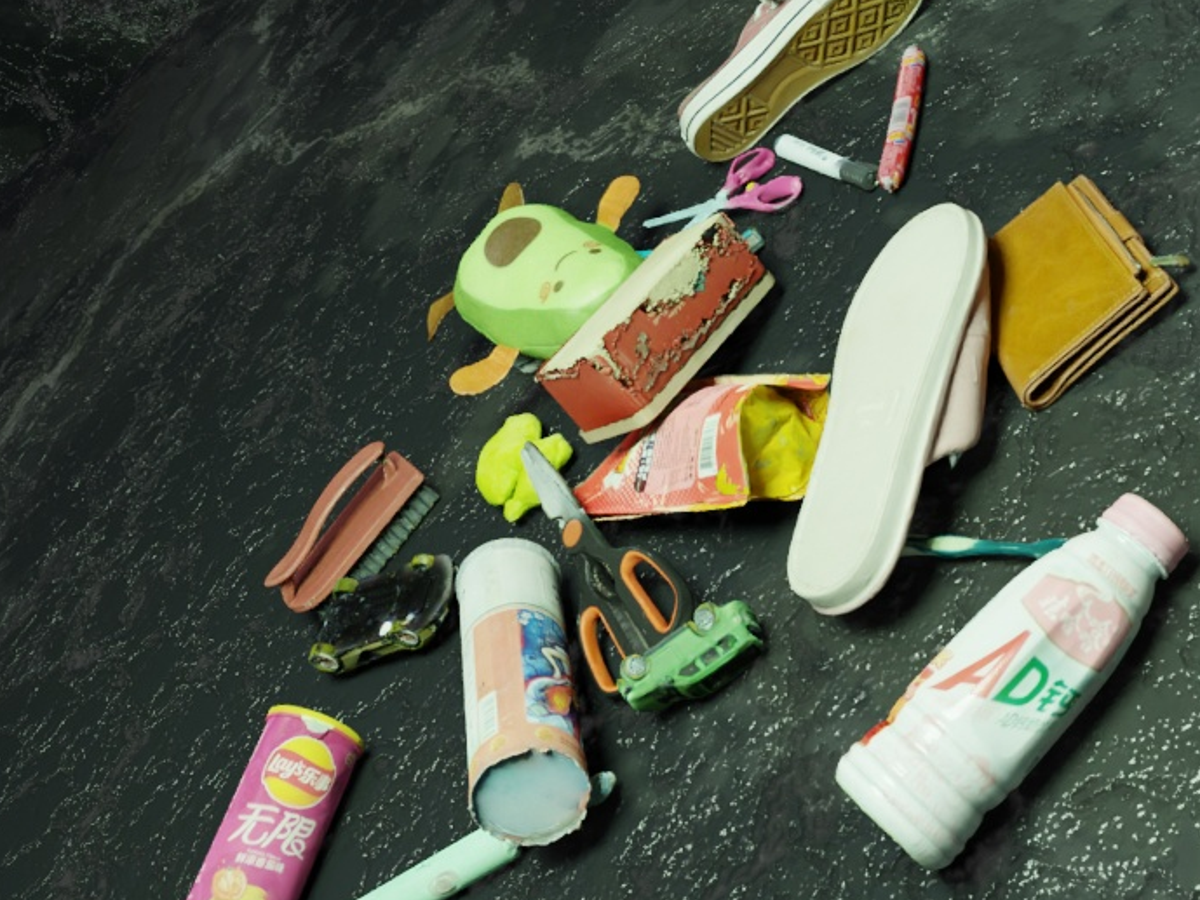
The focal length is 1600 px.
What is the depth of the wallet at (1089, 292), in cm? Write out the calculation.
Endpoints: (1020, 402), (1186, 259)
True size ≈ 12.7 cm
Size in pixels = sqrt((1186 - 1020)^2 + (402 - 259)^2) = 219 px
Distance from the camera = focal length * true size / size in pixels = 1600 * 12.7 / 219 = 92.8 cm
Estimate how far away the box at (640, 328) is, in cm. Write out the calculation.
Endpoints: (752, 234), (572, 420)
True size ≈ 17.8 cm
Size in pixels = sqrt((752 - 572)^2 + (420 - 234)^2) = 259 px
Distance from the camera = focal length * true size / size in pixels = 1600 * 17.8 / 259 = 110.0 cm
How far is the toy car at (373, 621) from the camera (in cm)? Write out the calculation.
Endpoints: (312, 645), (454, 598)
True size ≈ 11.0 cm
Size in pixels = sqrt((454 - 312)^2 + (645 - 598)^2) = 150 px
Distance from the camera = focal length * true size / size in pixels = 1600 * 11.0 / 150 = 117.3 cm
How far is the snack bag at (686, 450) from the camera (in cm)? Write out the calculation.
Endpoints: (574, 489), (812, 466)
True size ≈ 15.6 cm
Size in pixels = sqrt((812 - 574)^2 + (489 - 466)^2) = 239 px
Distance from the camera = focal length * true size / size in pixels = 1600 * 15.6 / 239 = 104.4 cm
